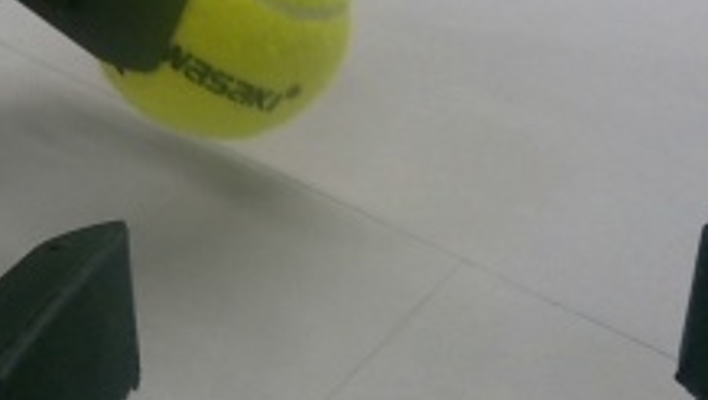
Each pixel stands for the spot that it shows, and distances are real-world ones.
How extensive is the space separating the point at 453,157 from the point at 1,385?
0.191m

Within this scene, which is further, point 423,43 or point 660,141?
point 423,43

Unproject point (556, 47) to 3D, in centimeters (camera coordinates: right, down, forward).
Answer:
(8.3, -6.2, 29.2)

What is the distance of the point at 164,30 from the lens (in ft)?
0.492

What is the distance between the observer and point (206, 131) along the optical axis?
17.6 cm

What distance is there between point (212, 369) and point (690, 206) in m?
0.147

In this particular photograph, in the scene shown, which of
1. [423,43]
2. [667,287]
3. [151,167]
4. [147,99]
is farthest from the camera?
[423,43]

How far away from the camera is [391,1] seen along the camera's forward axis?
33.9 centimetres

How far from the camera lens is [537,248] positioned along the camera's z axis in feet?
0.671

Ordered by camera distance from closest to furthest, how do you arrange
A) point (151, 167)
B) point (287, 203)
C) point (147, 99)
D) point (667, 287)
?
point (147, 99) < point (667, 287) < point (287, 203) < point (151, 167)

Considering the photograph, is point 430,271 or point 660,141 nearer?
point 430,271

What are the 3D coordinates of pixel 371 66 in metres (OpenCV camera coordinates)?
(0.007, -0.054, 0.293)

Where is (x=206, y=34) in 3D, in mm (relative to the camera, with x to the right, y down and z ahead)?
(-32, -36, 153)

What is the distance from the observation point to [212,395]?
174 mm

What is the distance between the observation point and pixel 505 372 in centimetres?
17.3

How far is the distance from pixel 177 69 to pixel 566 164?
13.4 cm

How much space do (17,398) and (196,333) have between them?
0.124 metres

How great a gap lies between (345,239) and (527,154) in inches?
2.79

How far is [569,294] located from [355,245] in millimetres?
63

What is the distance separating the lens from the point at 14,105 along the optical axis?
0.963 ft

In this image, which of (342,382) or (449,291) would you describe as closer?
(342,382)

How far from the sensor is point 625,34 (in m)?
0.297

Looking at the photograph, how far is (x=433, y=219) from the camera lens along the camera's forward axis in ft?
0.713
